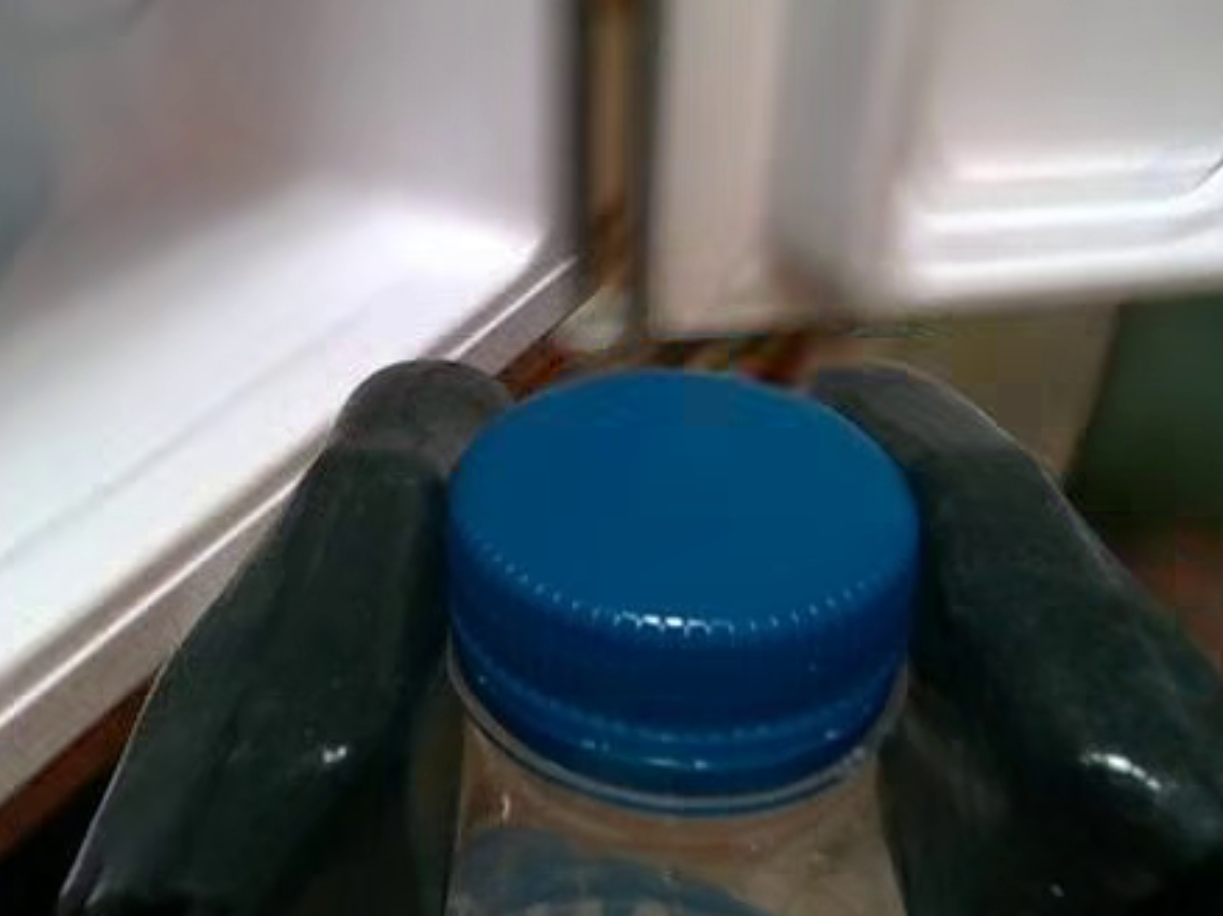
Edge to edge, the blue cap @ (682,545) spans 27 millimeters.
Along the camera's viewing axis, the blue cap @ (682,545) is 66 millimeters out.
